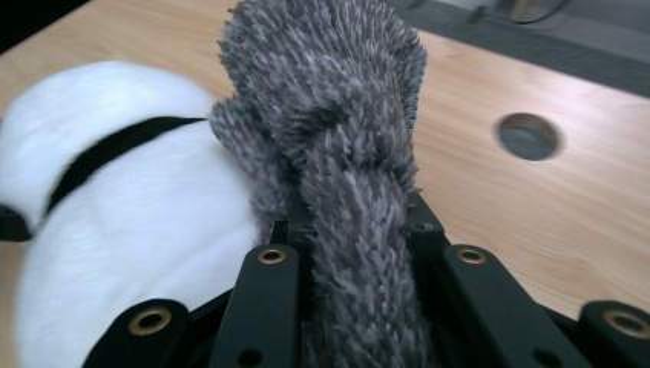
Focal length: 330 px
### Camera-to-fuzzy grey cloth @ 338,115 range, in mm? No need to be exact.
92 mm from the camera.

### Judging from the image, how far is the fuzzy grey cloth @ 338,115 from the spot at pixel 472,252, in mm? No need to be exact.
About 48 mm.

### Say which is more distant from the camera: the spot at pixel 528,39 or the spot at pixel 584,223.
The farther one is the spot at pixel 528,39.

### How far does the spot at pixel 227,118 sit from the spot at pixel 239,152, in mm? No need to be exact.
The distance is about 15 mm.

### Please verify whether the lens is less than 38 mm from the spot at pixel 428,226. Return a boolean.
false

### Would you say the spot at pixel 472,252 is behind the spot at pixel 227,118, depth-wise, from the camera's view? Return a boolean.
false

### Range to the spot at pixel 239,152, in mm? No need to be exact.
Looks like 126 mm.

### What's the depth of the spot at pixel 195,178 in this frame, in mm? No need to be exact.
Its depth is about 141 mm.

